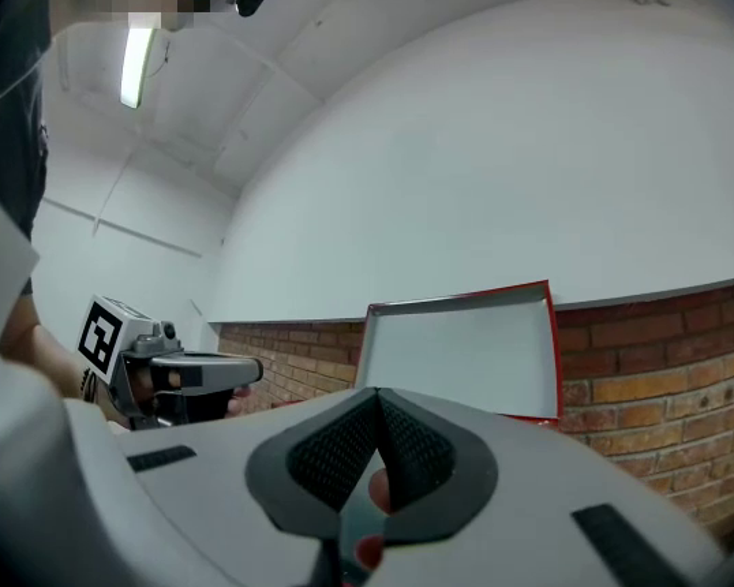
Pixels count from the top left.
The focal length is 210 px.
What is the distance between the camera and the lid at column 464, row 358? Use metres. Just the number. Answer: 0.327
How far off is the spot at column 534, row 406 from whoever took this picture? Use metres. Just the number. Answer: 0.235
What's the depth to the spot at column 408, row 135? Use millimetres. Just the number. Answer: 561
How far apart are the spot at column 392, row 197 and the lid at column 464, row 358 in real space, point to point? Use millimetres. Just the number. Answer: 456
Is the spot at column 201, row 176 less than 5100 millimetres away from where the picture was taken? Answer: yes
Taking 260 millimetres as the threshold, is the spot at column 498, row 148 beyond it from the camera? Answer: yes
